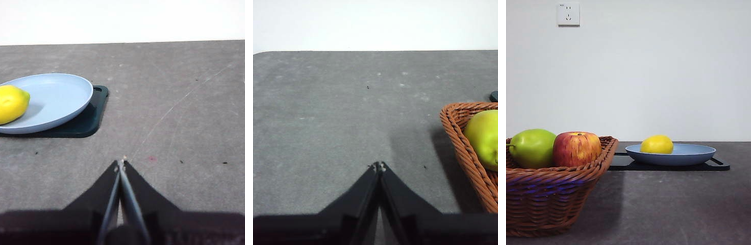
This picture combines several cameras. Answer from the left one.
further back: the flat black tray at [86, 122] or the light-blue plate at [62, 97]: The light-blue plate
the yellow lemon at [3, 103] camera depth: 341 millimeters
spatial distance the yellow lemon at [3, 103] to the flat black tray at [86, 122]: 126 millimeters
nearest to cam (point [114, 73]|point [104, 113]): Point [104, 113]
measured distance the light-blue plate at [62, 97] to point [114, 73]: 164 millimeters
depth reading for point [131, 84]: 490 millimeters
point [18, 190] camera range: 270 millimeters
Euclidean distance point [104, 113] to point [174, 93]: 148 millimeters
